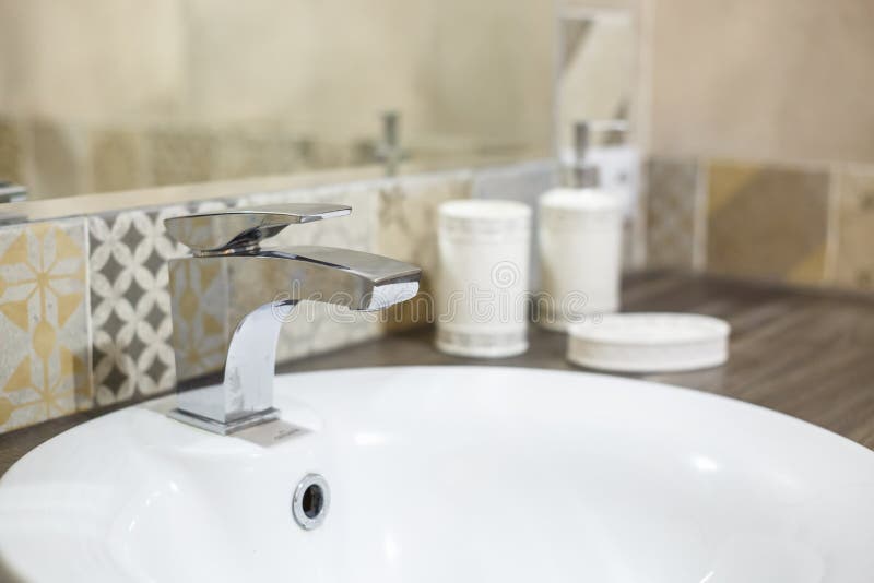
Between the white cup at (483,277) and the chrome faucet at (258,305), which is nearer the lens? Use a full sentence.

Between the chrome faucet at (258,305) and the white cup at (483,277), the one closer to the camera is the chrome faucet.

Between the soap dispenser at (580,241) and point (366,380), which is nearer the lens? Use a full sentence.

Between point (366,380) and the soap dispenser at (580,241), the one closer to the camera is point (366,380).

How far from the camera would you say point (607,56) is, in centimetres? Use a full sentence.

Point (607,56) has a depth from the camera of 149 cm.

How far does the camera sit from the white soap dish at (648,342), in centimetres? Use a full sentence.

The camera sees the white soap dish at (648,342) at a depth of 117 cm.

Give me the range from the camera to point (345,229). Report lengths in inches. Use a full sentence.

Point (345,229) is at a depth of 48 in.

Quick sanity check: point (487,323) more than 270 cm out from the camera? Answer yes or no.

no

